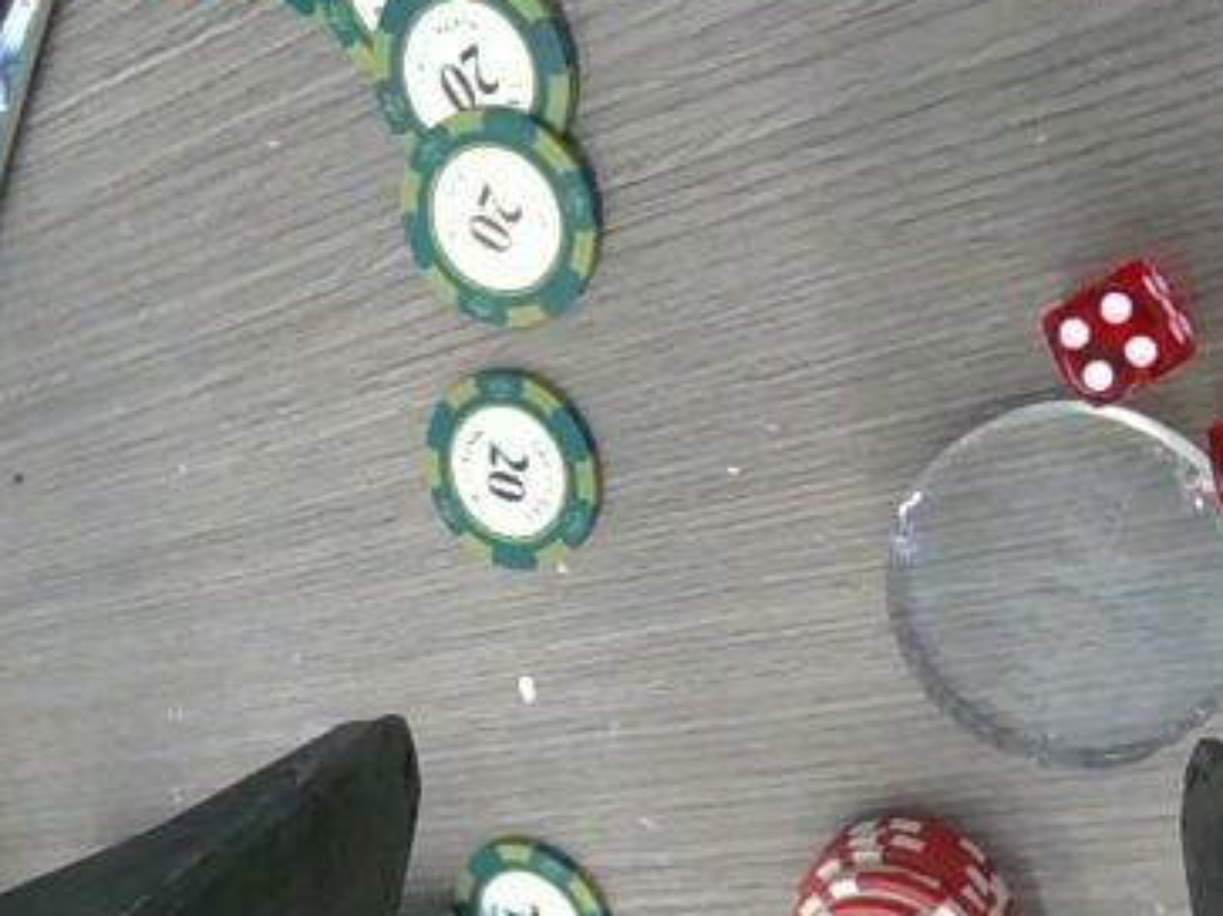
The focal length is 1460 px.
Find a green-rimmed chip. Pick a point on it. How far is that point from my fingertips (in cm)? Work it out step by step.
Where the fingertips would meet: at (786, 769), depth ≈ 14.9 cm
Green-rimmed chip: at (496, 180), depth ≈ 26.6 cm
Forward = object depth − fingertip depth = 26.6 − 14.9 = 11.7 cm
Right of the fingertips ≈ -5.5 cm
Down from the fingertips ≈ -9.4 cm
Total distance = √(forward² + right² + down²) = √(11.7² + (-5.5)² + (-9.4)²) = 16.0 cm
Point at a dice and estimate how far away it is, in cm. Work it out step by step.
Position in the image: (1120, 338)
Edges: (1063, 369), (1175, 301)
Span in pixels = √((1175 − 1063)² + (369 − 301)²) = 131 px
Real span ≈ 1.9 cm
Distance from the camera = focal length × real span ÷ span in pixels = 1460 × 1.9 ÷ 131 = 21.2 cm
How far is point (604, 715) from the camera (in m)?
0.30
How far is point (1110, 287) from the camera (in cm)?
21.9
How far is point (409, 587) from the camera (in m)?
0.31
